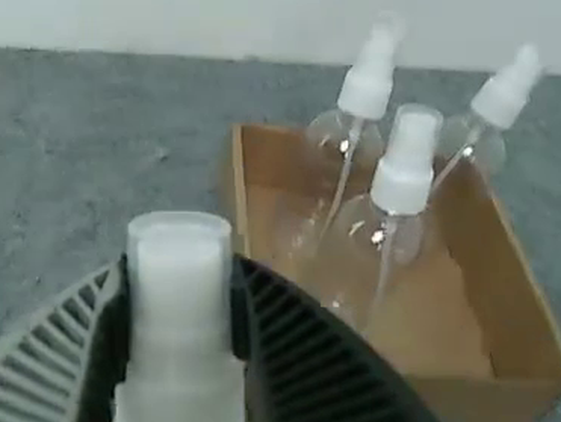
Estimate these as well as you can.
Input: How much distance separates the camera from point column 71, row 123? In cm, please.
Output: Approx. 43.6 cm
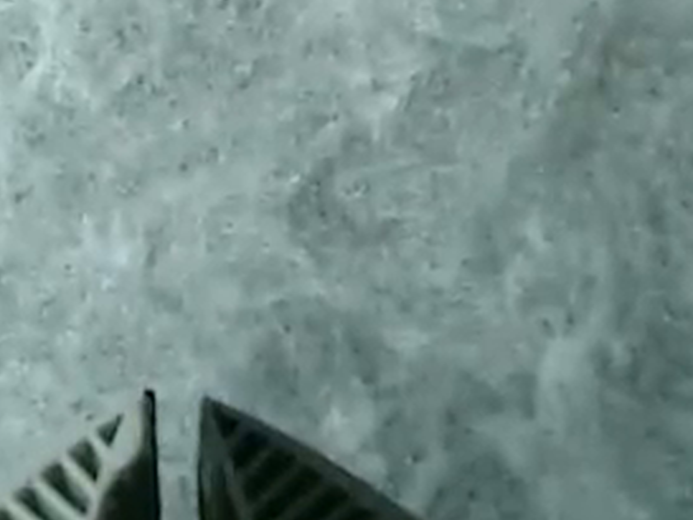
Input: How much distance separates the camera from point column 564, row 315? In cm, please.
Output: Approx. 16.1 cm
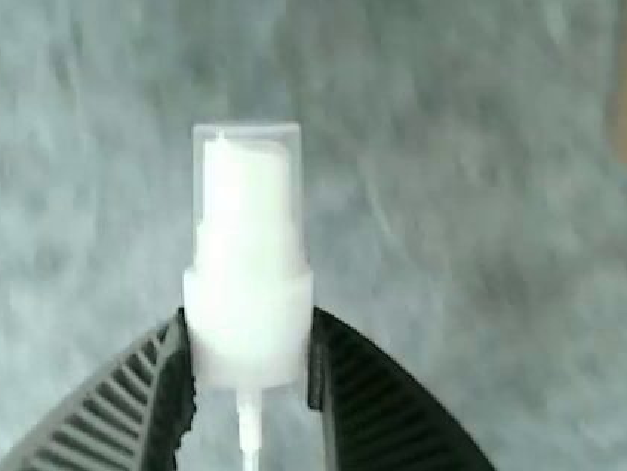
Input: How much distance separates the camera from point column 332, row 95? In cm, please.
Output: Approx. 14.9 cm
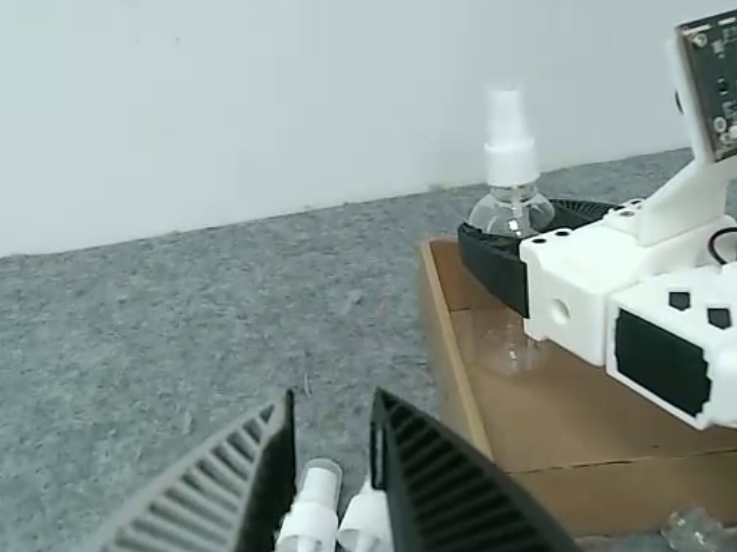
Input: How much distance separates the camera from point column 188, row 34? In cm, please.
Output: Approx. 51.0 cm
